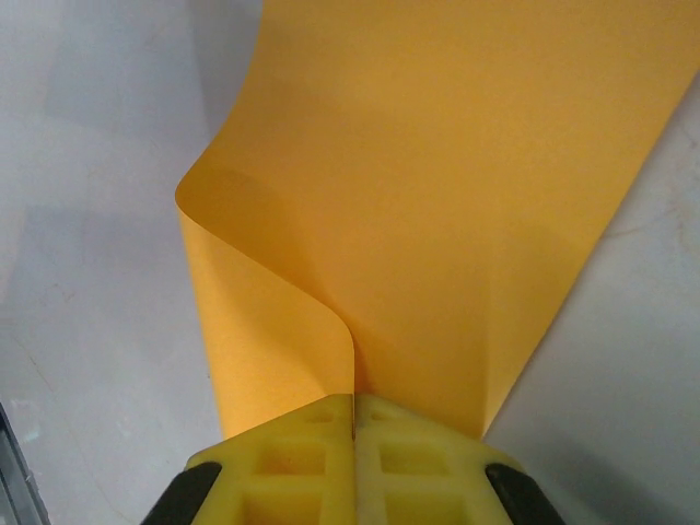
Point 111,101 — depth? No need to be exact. Approximately 7in.
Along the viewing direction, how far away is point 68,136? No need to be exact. Maybe 8in.
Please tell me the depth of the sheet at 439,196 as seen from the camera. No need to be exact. 3in.
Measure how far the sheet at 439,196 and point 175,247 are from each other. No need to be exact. Roughly 4in in a straight line.
